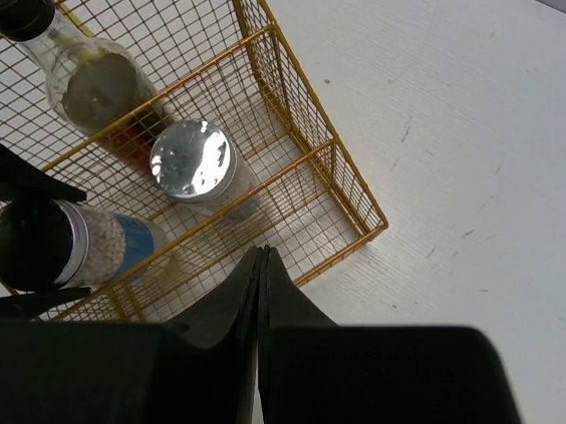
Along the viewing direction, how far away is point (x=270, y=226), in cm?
I'd estimate 43.2 cm.
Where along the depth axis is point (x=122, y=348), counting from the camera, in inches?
It's 1.3 in away.
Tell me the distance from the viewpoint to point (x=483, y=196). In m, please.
I'd estimate 0.423 m.
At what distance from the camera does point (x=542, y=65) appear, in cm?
About 44.7 cm.
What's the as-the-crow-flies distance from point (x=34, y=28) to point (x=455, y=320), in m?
That's roughly 0.416 m.
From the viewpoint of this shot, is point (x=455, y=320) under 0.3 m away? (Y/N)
N.
